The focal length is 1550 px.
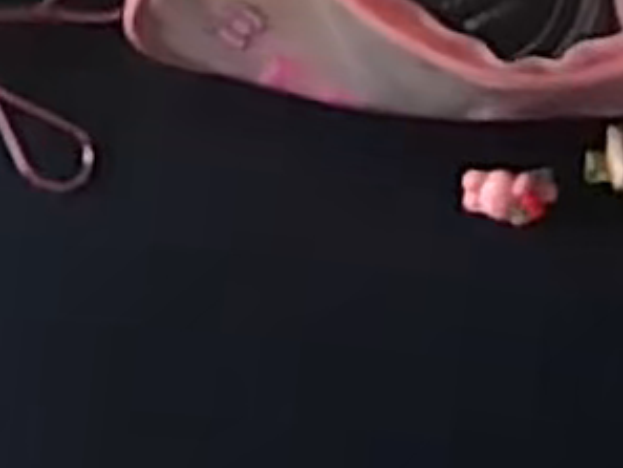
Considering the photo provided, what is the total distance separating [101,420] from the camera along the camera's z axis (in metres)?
0.649

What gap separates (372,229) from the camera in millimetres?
655

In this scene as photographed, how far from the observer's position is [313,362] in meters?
0.661

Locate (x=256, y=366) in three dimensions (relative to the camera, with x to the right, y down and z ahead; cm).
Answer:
(-2.2, 5.5, 65.9)

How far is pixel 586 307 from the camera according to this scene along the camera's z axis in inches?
25.18

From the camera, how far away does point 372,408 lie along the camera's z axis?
0.660m

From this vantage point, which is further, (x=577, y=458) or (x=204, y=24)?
(x=577, y=458)

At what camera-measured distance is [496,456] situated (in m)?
0.649

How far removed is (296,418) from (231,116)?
5.10 inches

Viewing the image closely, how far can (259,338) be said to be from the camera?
66.0 centimetres

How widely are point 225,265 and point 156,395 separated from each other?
60 millimetres

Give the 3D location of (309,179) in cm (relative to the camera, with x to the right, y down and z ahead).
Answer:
(-0.1, -2.3, 65.3)

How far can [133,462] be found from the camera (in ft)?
2.141

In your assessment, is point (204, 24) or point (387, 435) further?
point (387, 435)

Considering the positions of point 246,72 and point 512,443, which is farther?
point 512,443

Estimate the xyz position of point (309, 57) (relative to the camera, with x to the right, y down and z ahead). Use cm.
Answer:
(0.0, -4.5, 40.2)

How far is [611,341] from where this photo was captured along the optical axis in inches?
25.07

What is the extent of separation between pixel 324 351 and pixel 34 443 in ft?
0.399

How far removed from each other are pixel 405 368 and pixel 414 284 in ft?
0.117

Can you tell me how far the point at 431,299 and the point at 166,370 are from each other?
0.113 m

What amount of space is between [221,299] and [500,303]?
0.116 metres
